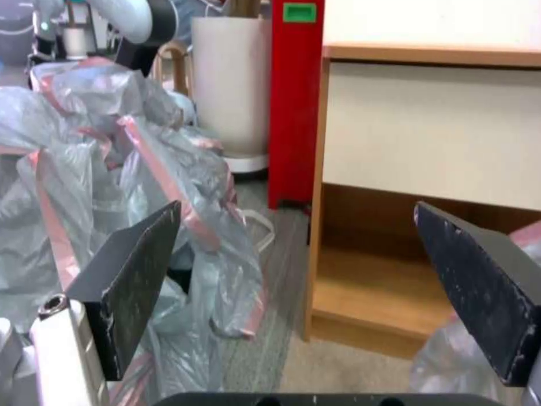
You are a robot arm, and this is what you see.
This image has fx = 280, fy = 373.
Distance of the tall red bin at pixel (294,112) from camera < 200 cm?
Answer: yes
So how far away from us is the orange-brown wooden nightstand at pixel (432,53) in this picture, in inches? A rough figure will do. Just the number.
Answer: 15
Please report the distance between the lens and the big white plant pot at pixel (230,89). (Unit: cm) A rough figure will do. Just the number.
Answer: 107
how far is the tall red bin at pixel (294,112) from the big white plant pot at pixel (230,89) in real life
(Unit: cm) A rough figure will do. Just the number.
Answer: 28
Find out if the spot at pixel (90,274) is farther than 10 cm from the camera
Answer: no
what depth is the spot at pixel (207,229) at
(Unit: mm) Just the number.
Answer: 579
